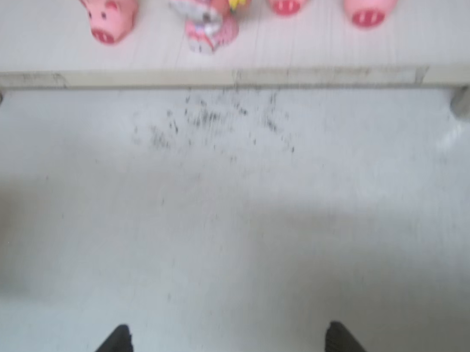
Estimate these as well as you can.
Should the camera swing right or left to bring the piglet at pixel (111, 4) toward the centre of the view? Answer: left
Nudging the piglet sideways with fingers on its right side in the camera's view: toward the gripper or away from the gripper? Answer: away from the gripper
